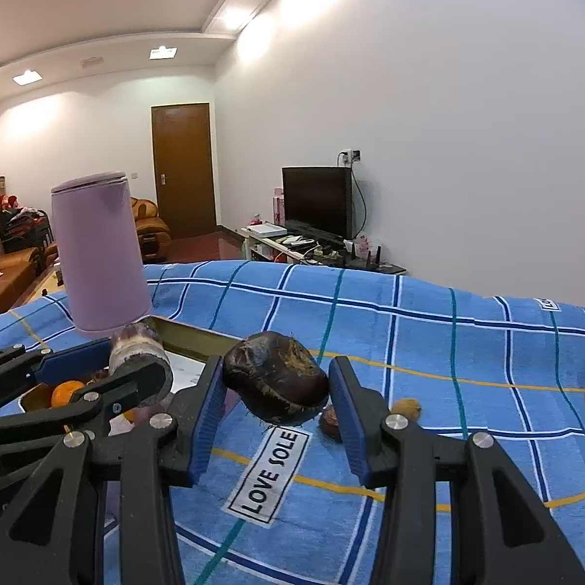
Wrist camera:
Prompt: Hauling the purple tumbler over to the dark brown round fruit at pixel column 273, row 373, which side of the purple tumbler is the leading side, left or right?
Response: right

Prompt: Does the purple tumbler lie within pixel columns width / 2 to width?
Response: no

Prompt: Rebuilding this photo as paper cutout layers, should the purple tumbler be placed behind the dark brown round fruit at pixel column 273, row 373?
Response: yes

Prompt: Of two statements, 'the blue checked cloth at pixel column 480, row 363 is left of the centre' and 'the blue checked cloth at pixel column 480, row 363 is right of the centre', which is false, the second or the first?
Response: the first

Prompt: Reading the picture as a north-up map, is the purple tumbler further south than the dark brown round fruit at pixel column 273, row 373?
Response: no

